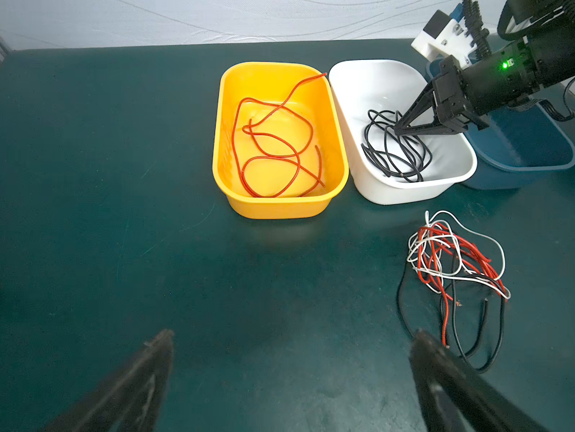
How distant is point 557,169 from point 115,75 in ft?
2.347

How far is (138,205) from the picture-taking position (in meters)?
0.324

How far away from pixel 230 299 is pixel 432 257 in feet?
0.829

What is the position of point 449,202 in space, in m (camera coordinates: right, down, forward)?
(0.247, -0.020, 0.365)

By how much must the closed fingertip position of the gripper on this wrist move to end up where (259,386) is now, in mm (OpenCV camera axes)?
(-28, 110, 149)

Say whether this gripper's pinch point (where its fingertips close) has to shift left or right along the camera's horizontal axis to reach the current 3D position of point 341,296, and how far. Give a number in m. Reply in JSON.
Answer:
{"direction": "right", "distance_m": 0.064}

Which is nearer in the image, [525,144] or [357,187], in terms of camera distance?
[357,187]

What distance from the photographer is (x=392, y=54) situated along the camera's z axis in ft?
1.793

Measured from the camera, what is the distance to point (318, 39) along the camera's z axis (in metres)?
0.557

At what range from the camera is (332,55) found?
52.6 centimetres

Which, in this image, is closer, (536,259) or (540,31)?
(540,31)

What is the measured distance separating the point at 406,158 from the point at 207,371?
392 millimetres

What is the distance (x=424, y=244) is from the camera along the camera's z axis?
11.75 inches

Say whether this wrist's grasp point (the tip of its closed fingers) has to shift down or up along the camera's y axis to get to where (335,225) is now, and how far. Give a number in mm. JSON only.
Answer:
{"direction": "up", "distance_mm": 36}

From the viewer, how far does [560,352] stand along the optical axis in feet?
0.915

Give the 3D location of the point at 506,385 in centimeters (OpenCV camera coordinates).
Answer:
(23.4, 16.9, 26.0)

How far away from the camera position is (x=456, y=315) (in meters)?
0.290

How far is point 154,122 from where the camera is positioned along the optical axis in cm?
39.4

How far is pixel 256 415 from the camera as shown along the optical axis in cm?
23.5

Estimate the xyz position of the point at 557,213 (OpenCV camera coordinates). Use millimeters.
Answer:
(418, -3, 369)

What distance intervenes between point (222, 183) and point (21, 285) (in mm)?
244

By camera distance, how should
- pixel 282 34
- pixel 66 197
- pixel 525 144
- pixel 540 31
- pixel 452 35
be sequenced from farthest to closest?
1. pixel 282 34
2. pixel 525 144
3. pixel 66 197
4. pixel 452 35
5. pixel 540 31

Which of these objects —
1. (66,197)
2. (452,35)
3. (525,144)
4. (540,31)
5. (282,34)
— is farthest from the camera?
(282,34)

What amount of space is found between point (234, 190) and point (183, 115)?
0.572 feet

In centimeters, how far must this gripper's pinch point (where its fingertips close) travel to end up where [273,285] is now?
19.7

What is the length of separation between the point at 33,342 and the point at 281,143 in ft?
1.193

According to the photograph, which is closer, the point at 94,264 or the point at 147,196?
the point at 94,264
